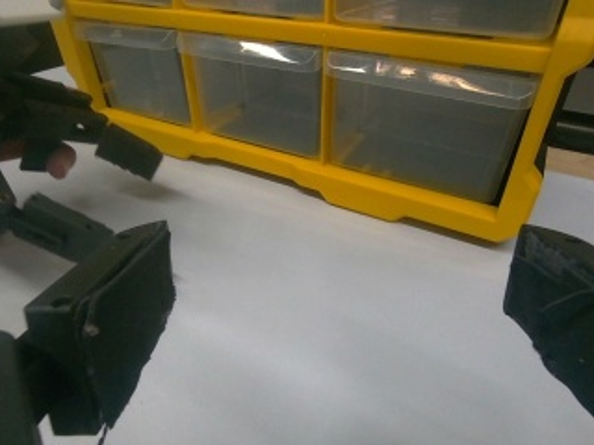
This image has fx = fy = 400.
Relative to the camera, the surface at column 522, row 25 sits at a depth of 7.5 inches.
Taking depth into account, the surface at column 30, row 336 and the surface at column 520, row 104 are 8.8 inches apart.
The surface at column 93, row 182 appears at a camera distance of 12.8 inches.
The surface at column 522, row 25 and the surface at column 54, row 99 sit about 10.1 inches from each other.
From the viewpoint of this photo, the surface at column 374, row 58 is 9.1 inches away.
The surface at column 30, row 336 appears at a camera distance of 2.5 inches.
